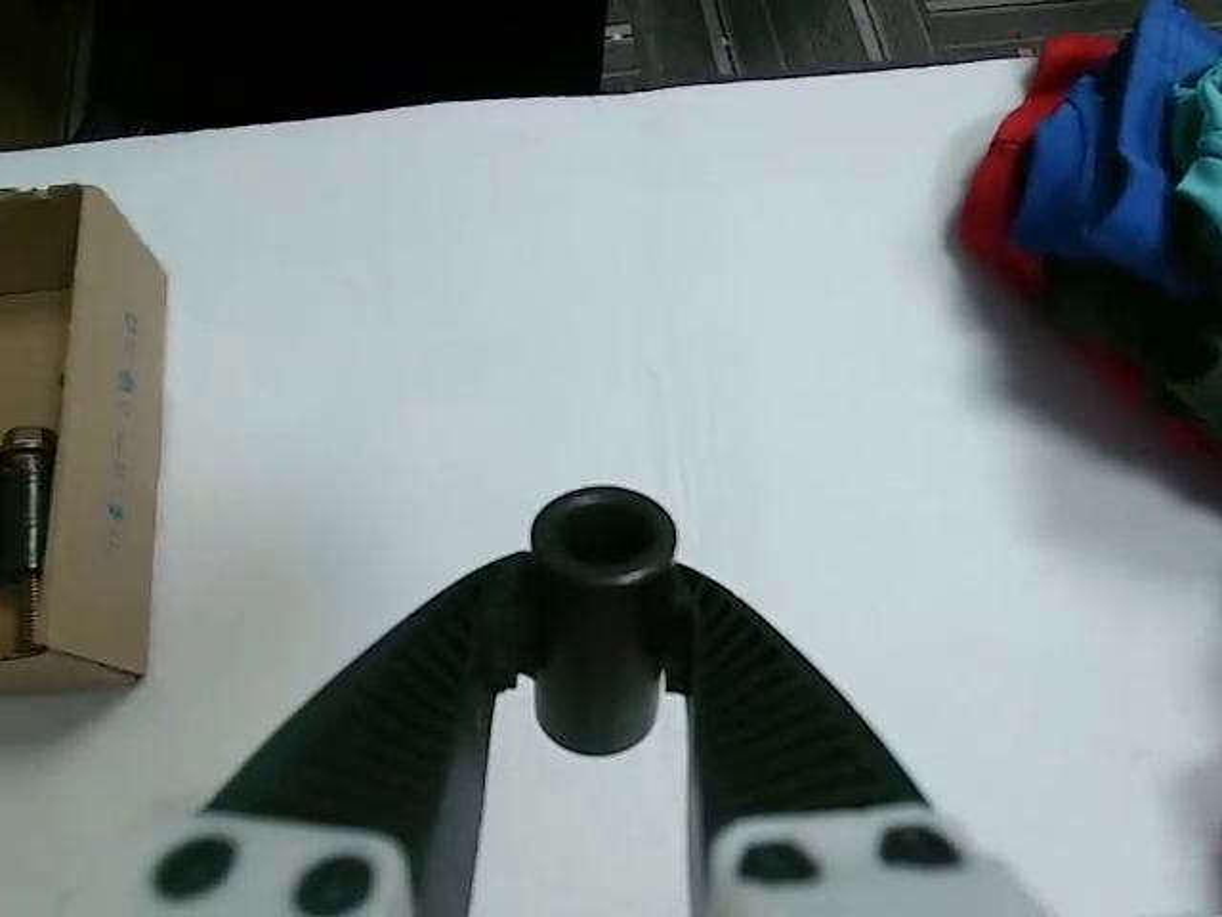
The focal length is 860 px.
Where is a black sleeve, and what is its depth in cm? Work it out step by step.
Position in the image: (602, 669)
Edges: (600, 755), (607, 488)
Span in the image = sqrt((607 - 600)^2 + (755 - 488)^2) = 267 px
Real span: about 3.8 cm
Depth = focal length * real span / span in the image = 860 * 3.8 / 267 = 12.2 cm
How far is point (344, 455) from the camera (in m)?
0.303
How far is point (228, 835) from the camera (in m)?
0.070
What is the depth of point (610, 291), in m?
0.331
